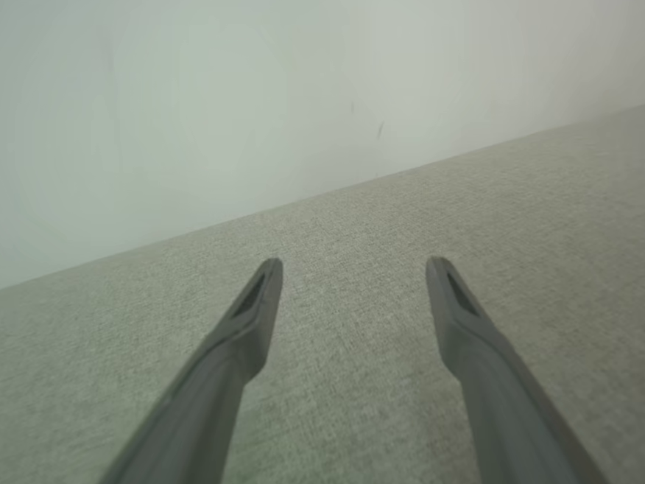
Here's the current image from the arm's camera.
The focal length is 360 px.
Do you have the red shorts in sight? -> no
Tell me whether the pale wall located at (172,88) is closer to the camera than the spot at pixel (276,407). -> no
